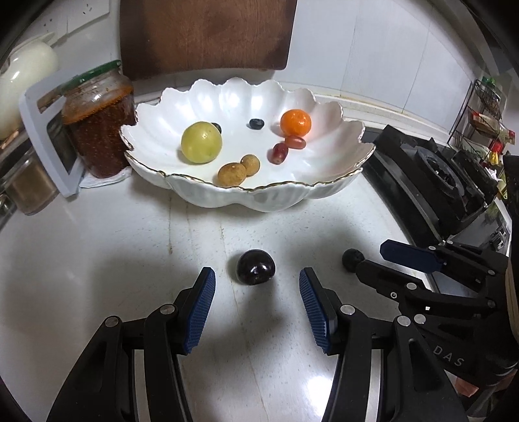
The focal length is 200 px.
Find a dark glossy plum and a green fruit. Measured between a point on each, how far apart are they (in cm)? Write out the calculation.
Dark glossy plum: pixel (256, 267), depth ≈ 13.8 cm
Green fruit: pixel (201, 147), depth ≈ 19.6 cm
Difference in the image plane ≈ 12.5 cm
Depth difference = 19.6 − 13.8 = 5.8 cm
Distance = √(difference in the image plane² + depth difference²) = √(12.5² + 5.8²) = 13.8 cm
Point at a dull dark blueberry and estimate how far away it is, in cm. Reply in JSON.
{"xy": [352, 259], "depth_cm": 15.7}
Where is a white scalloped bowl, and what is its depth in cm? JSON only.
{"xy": [207, 194], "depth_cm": 12.7}
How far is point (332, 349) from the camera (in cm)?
6.3
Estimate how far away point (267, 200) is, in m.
0.14
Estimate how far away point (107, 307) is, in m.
0.12
